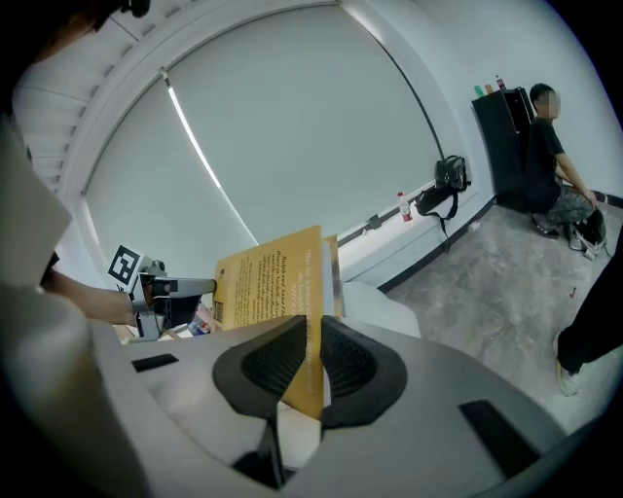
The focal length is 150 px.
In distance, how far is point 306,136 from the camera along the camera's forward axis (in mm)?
791

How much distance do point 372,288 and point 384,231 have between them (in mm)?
439

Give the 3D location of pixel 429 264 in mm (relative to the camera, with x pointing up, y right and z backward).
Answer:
(-135, 867, -916)

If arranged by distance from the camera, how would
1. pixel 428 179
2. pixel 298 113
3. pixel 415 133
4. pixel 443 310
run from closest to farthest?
1. pixel 443 310
2. pixel 298 113
3. pixel 415 133
4. pixel 428 179

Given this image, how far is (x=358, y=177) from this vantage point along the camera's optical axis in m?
0.906

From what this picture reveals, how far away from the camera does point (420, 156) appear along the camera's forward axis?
893 millimetres

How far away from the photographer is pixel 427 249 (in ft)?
2.886

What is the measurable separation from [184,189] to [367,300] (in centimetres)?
134.9

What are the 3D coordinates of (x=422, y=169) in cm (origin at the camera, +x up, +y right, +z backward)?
(60.4, 87.7, -93.0)

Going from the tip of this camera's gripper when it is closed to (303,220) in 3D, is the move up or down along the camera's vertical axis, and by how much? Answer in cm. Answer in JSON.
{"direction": "up", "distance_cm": 22.0}

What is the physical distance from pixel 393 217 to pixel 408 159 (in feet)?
1.524

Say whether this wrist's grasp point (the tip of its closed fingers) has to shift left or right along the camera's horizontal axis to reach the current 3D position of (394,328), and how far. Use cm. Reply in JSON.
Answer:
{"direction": "right", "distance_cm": 34.3}

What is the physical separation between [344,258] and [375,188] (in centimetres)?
53.4

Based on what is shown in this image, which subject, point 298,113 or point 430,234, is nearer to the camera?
point 298,113

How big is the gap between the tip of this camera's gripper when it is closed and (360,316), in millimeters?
635

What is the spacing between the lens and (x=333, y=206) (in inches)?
37.33

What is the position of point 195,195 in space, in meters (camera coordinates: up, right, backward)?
(0.355, -0.815, -0.841)

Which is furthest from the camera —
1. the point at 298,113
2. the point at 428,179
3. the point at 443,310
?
the point at 428,179

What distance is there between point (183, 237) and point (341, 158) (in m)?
1.271

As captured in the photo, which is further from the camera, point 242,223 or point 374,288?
point 242,223

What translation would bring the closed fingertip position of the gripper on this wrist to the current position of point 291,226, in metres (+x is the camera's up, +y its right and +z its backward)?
(0.182, -0.128, -0.848)

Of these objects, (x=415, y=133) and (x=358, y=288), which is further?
(x=415, y=133)

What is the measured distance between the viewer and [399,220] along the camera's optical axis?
0.948 metres

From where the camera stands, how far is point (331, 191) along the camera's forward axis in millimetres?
916

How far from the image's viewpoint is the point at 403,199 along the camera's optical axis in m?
0.788

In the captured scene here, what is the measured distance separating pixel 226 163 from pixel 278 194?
0.394m

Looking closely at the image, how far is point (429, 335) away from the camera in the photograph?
55.5cm
